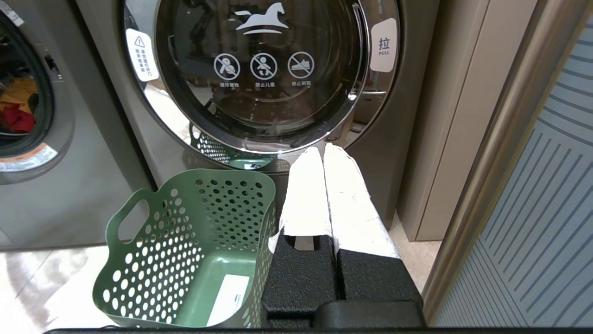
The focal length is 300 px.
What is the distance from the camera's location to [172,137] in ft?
2.32

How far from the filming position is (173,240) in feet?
2.48

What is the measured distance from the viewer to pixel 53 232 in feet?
2.99

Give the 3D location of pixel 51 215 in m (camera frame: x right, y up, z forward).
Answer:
(-0.703, -0.135, 0.869)

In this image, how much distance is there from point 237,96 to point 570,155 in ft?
1.79

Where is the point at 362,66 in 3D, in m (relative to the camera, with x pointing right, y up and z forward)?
(0.129, 0.201, 0.602)

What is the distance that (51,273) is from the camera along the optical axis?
89.6 cm

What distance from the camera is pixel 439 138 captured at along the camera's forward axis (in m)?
0.69

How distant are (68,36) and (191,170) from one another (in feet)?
1.19

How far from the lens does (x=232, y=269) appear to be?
0.88m

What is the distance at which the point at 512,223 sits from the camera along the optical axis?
31.1 centimetres

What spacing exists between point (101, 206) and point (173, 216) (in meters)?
0.28

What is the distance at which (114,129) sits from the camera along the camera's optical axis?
73.8 centimetres

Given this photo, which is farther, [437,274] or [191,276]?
[191,276]

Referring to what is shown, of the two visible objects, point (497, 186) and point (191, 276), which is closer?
point (497, 186)

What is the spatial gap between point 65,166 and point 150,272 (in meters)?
0.37

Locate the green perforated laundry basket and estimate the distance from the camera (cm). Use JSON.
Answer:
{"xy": [153, 259], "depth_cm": 68.1}

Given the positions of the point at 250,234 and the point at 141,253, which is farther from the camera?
the point at 250,234
